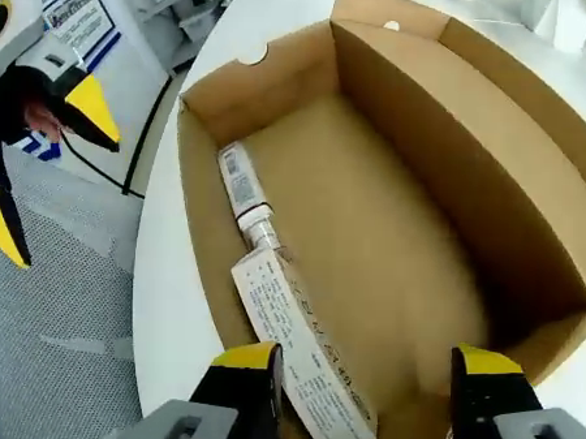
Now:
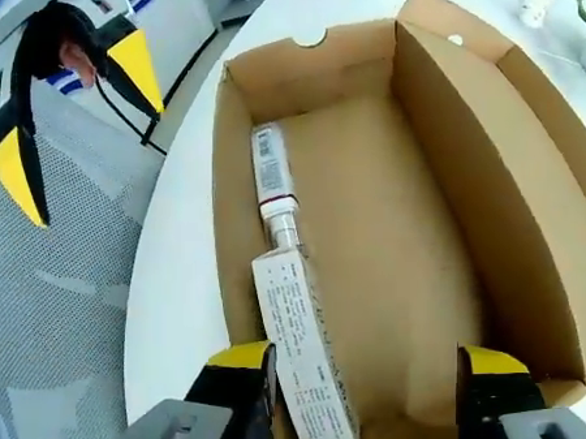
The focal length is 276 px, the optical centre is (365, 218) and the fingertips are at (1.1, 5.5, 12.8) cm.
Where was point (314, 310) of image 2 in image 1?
[298, 302]
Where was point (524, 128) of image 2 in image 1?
[479, 93]
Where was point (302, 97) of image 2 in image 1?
[259, 112]
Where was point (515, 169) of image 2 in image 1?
[479, 134]
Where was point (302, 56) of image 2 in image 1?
[250, 74]
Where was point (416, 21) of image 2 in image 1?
[349, 17]
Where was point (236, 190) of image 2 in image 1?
[211, 210]
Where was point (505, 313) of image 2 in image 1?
[499, 270]
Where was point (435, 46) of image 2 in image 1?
[373, 36]
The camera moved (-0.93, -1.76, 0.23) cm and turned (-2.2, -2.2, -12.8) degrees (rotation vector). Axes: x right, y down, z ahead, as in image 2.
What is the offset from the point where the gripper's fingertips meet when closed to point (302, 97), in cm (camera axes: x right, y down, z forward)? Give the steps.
Match in image 1: (259, 112)
Lens distortion: too large to triangulate
Estimated depth ≈ 24.1 cm
Right of the camera ≈ -6.0 cm
Down from the camera ≈ -11.7 cm
Offset = (right, down, depth) - fingertips = (-6.0, -11.7, 24.1) - (1.1, 5.5, 12.8) = (-7.1, -17.2, 11.3) cm
Would the fingertips close on that exact spot? no
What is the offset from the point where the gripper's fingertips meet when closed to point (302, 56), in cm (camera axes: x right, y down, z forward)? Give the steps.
Match in image 1: (250, 74)
Lens distortion: too large to triangulate
Estimated depth ≈ 19.9 cm
Right of the camera ≈ -5.3 cm
Down from the camera ≈ -13.6 cm
Offset = (right, down, depth) - fingertips = (-5.3, -13.6, 19.9) - (1.1, 5.5, 12.8) = (-6.4, -19.1, 7.1) cm
Would the fingertips close on that exact spot? no
